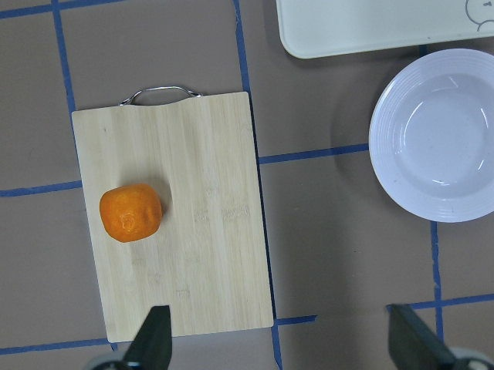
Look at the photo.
Would the orange seen at [131, 212] be cut away before the middle if you cropped the photo bit by bit from its left side?
Answer:
yes
Is it false that the orange seen at [131, 212] sits right of the photo's centre?
Answer:
yes
